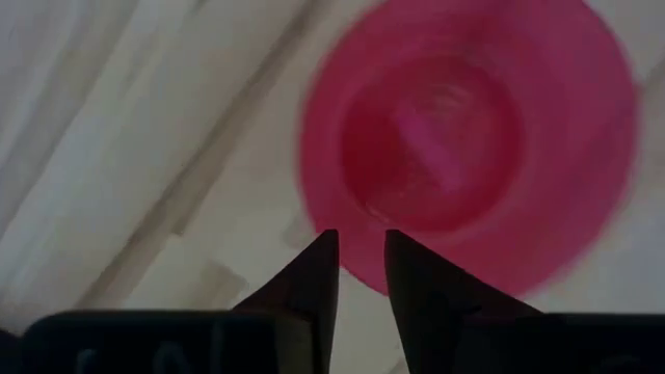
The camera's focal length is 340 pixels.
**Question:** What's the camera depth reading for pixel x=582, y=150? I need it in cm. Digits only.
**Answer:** 17.0

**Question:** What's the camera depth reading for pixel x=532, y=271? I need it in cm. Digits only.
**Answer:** 18.3

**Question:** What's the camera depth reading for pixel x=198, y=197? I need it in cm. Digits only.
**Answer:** 17.9

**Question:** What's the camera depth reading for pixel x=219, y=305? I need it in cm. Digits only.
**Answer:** 19.1

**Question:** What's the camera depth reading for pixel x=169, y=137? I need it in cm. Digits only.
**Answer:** 17.2

